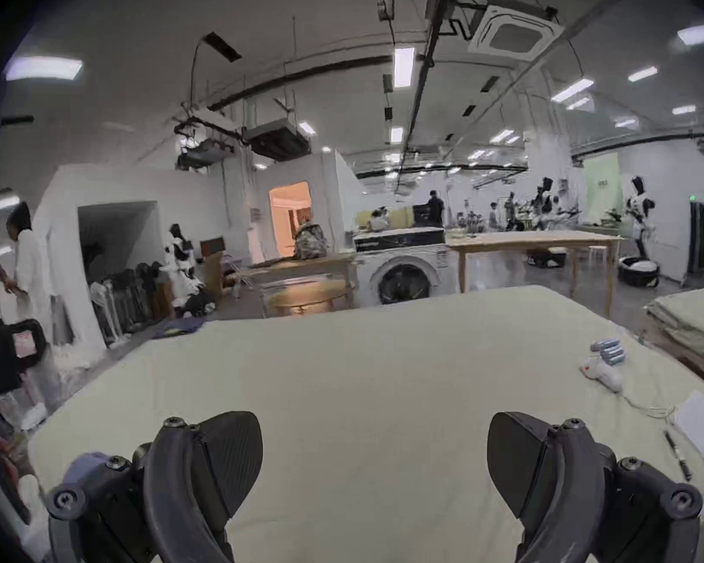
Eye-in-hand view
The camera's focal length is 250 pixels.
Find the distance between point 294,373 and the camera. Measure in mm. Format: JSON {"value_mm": 632}
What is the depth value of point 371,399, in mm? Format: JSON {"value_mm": 481}
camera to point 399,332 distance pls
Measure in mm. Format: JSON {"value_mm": 783}
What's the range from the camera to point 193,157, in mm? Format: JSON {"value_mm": 4643}
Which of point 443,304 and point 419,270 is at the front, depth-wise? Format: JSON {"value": "point 443,304"}
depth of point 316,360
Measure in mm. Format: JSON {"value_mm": 684}
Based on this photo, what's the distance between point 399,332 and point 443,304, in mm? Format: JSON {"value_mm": 290}
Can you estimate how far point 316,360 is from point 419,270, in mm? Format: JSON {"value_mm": 1046}
